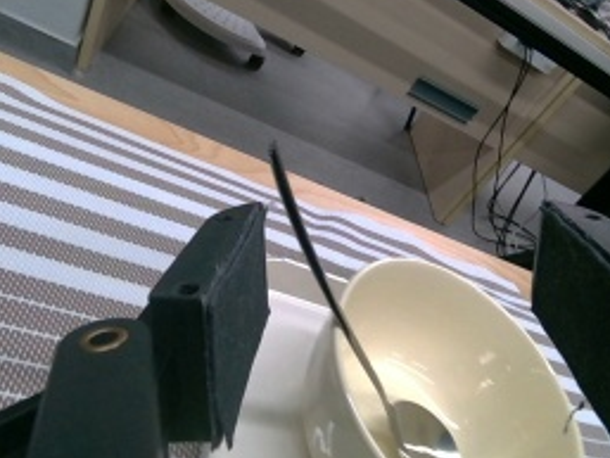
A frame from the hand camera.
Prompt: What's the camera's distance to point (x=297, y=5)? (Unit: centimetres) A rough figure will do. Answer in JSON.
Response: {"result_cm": 125}

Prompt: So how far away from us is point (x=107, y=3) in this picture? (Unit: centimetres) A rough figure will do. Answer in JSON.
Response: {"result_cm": 126}

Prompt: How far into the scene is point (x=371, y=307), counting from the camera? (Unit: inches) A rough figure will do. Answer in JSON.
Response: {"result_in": 9}

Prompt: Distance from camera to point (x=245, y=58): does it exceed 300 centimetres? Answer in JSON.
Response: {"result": false}

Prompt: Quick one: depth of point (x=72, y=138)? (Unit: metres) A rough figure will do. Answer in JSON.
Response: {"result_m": 0.30}

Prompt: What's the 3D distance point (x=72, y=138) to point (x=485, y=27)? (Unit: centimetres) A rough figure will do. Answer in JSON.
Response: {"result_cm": 121}

